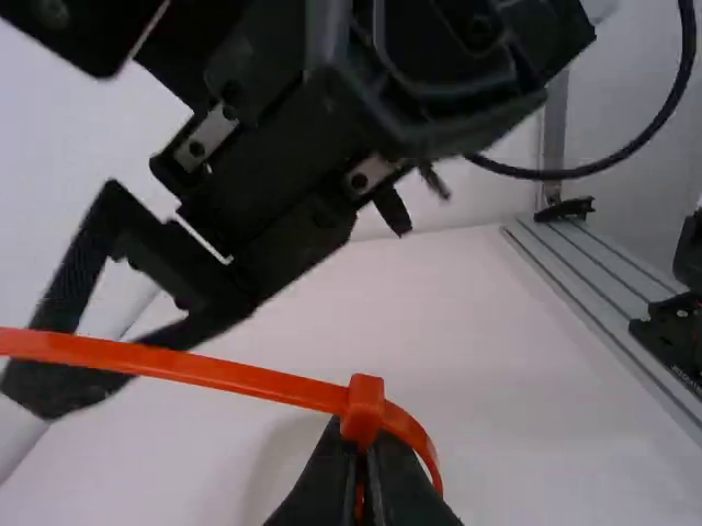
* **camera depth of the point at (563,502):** 338 millimeters
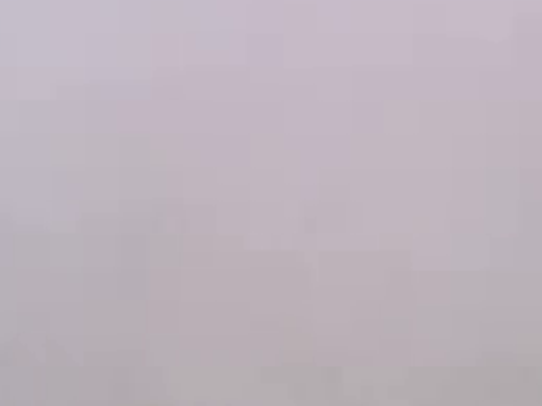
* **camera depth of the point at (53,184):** 488 millimeters
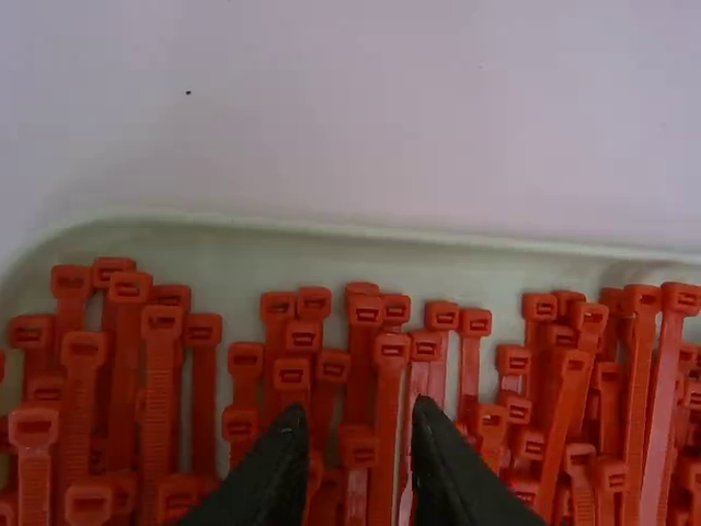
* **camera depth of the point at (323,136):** 130 millimeters
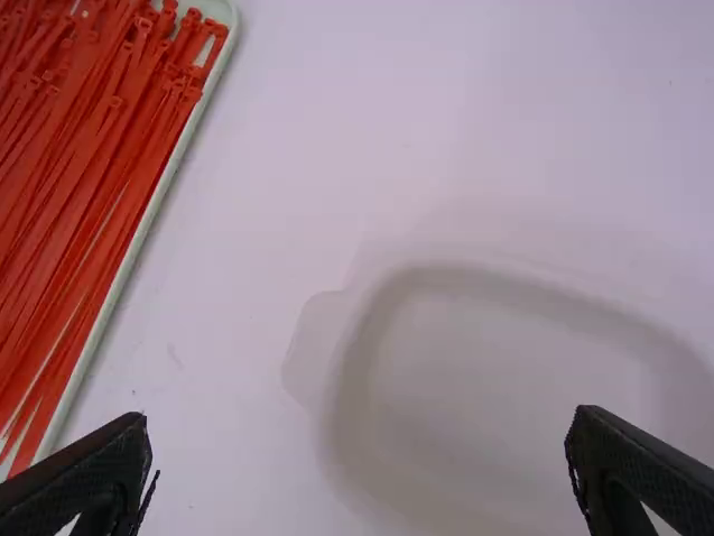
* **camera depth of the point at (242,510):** 247 millimeters
